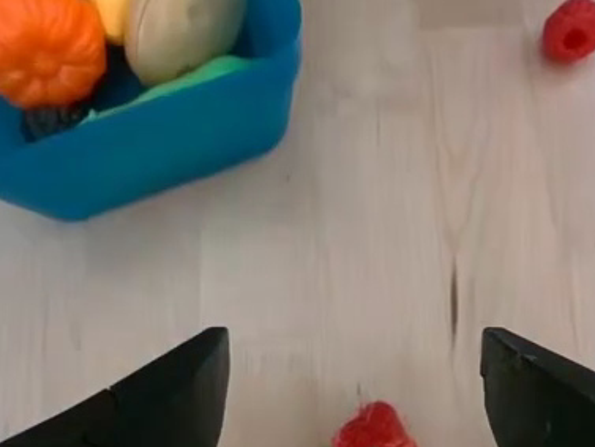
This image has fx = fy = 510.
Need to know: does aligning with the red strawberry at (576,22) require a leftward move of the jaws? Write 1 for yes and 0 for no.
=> 0
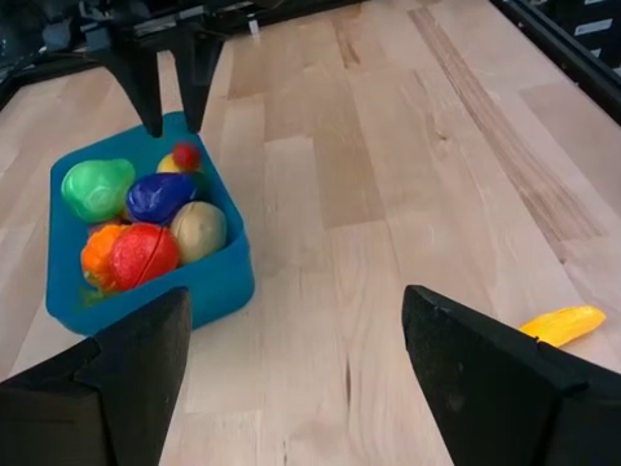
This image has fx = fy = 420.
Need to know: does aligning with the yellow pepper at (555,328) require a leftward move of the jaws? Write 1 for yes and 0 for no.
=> 0
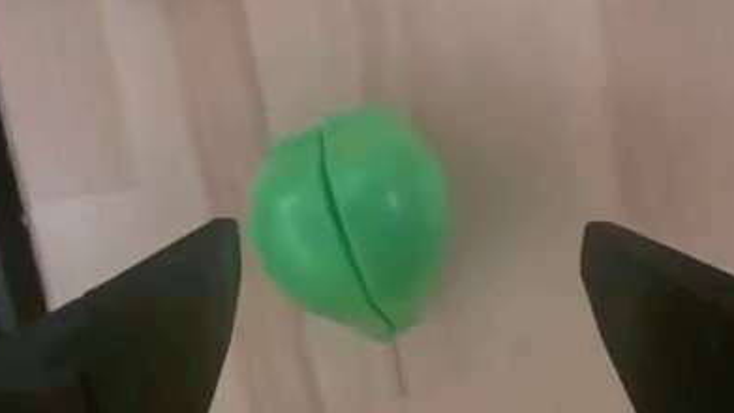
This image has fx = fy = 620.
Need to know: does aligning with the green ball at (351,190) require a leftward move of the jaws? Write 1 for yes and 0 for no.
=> 1
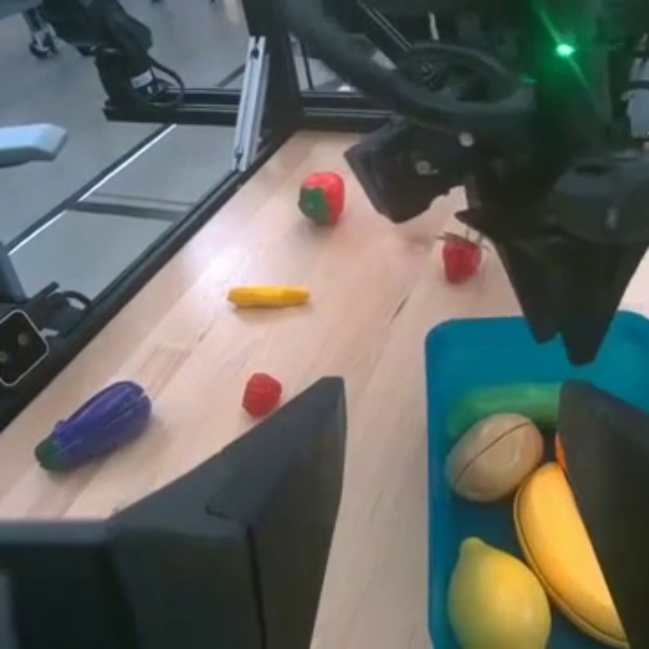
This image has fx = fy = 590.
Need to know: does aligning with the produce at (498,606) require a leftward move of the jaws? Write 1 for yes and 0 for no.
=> 0
